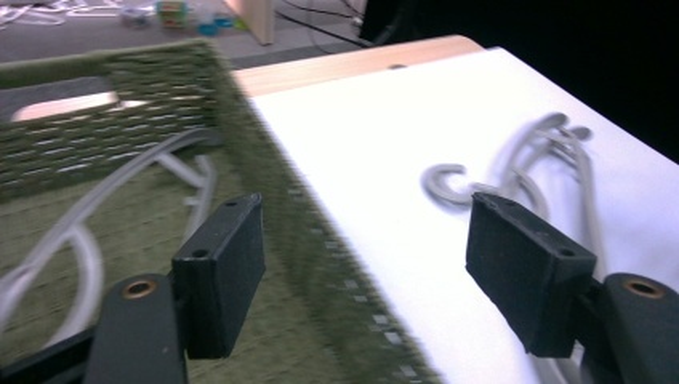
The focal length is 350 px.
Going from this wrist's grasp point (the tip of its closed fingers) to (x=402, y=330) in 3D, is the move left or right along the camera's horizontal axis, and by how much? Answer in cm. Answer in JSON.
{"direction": "right", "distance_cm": 2.3}

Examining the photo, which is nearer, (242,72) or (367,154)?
(367,154)

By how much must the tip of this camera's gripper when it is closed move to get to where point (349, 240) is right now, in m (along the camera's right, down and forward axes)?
(0.001, 0.041, 0.231)

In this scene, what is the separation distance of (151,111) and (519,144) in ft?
1.507

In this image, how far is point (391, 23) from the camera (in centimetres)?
160.1

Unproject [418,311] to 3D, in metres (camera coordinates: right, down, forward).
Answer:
(0.071, 0.107, 0.311)

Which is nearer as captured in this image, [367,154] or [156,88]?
[156,88]

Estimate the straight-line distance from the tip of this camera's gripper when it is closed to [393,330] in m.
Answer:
0.097

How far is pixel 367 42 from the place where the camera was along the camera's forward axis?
5.807 ft

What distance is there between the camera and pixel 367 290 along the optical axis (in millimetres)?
194

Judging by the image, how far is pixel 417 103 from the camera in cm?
52.4

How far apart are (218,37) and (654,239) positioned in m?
1.973

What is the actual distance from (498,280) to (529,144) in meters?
0.485

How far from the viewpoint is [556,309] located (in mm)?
66

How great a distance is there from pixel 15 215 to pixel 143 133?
125mm

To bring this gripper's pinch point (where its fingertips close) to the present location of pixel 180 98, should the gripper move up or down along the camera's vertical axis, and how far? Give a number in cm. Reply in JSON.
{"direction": "up", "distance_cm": 10.1}

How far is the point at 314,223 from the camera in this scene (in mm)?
227

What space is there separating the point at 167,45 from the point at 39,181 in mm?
176

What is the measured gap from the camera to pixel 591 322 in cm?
6.1

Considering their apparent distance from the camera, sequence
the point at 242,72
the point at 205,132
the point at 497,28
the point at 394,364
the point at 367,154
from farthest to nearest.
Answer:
the point at 497,28 → the point at 242,72 → the point at 367,154 → the point at 205,132 → the point at 394,364

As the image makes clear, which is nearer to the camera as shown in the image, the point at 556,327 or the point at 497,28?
the point at 556,327

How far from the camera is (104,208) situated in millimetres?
318

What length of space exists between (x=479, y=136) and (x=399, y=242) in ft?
0.788

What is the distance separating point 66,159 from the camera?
323 millimetres

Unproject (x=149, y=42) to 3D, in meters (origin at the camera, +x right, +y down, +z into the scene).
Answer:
(-0.955, -0.755, 1.734)

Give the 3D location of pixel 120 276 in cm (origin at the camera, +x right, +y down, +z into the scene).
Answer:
(-17.9, 6.9, 28.2)

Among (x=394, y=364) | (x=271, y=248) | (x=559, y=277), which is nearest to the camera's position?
(x=559, y=277)
